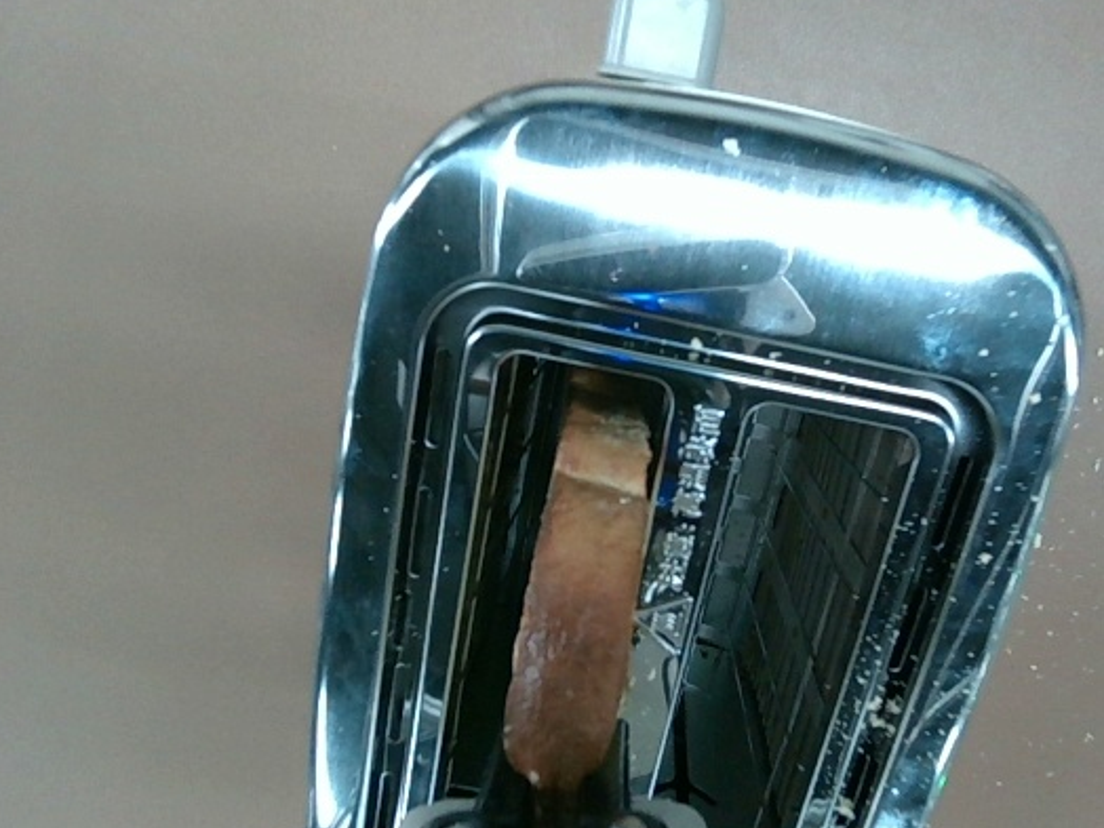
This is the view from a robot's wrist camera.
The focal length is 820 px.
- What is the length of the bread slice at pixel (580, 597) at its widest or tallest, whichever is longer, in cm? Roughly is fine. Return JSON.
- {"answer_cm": 7}
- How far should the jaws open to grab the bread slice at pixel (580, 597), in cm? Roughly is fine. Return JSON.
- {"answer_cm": 2}
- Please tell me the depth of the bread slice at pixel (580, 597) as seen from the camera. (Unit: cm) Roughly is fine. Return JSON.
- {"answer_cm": 14}
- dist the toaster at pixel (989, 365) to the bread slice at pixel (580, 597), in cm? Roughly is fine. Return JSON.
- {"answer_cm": 9}
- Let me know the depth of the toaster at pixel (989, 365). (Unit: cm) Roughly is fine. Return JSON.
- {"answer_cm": 16}
